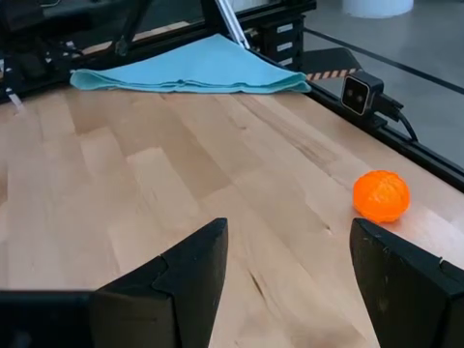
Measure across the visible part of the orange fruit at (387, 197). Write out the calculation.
Physical size ≈ 5.2 cm
Edge pixels: (352, 197), (410, 197)
Size in the image = 410 − 352 = 58 px
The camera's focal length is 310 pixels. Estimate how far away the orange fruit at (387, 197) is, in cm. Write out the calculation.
Depth = focal length × physical size ÷ size in the image = 310 × 5.2 ÷ 58 = 27.8 cm
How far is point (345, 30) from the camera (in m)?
2.85
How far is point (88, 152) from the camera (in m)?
0.43
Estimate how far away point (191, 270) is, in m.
0.07
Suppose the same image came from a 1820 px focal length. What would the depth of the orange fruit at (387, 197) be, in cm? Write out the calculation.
Depth = focal length × physical size ÷ size in the image = 1820 × 5.2 ÷ 58 = 163.2 cm
